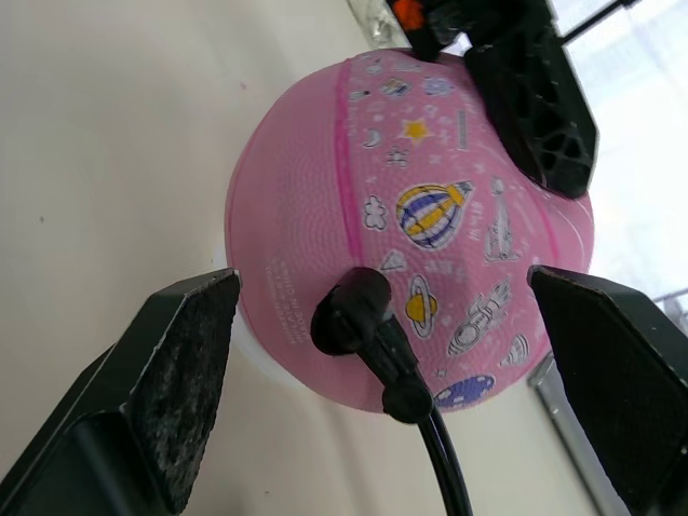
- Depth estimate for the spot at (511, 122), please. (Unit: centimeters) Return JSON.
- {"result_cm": 14.0}
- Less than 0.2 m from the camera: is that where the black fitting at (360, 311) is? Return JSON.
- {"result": true}
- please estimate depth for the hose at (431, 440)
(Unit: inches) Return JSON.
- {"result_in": 4.8}
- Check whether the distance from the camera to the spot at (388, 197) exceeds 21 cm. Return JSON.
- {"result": false}
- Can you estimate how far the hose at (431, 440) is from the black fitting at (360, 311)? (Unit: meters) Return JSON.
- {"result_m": 0.048}
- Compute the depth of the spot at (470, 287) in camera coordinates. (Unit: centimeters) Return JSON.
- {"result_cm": 12.6}
